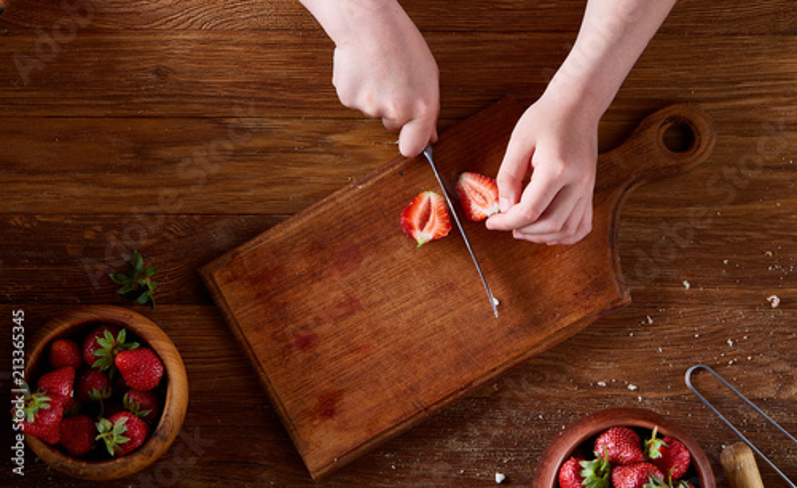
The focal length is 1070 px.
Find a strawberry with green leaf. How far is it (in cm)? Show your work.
Location: (42, 415)
Edges: (26, 385), (54, 442)
Apparent span = √((54 - 26)² + (442 - 385)²) = 64 px
True span ≈ 4.7 cm
Depth = focal length · true span / apparent span = 1070 · 4.7 / 64 = 78.6 cm
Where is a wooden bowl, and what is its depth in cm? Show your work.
Location: (169, 405)
Edges: (102, 305), (125, 476)
Apparent span = √((125 - 102)² + (476 - 305)²) = 173 px
True span ≈ 13.1 cm
Depth = focal length · true span / apparent span = 1070 · 13.1 / 173 = 81.0 cm
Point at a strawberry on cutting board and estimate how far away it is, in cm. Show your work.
Location: (426, 217)
Edges: (418, 246), (434, 192)
Apparent span = √((434 - 418)² + (246 - 192)²) = 56 px
True span ≈ 4.6 cm
Depth = focal length · true span / apparent span = 1070 · 4.6 / 56 = 87.9 cm
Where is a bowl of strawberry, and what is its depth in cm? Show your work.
Location: (102, 393)
Edges: (61, 471), (144, 316)
Apparent span = √((144 - 61)² + (471 - 316)²) = 176 px
True span ≈ 13.3 cm
Depth = focal length · true span / apparent span = 1070 · 13.3 / 176 = 80.9 cm
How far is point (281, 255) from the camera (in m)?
0.864
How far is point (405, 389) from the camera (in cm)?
86.1
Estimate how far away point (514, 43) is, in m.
0.894
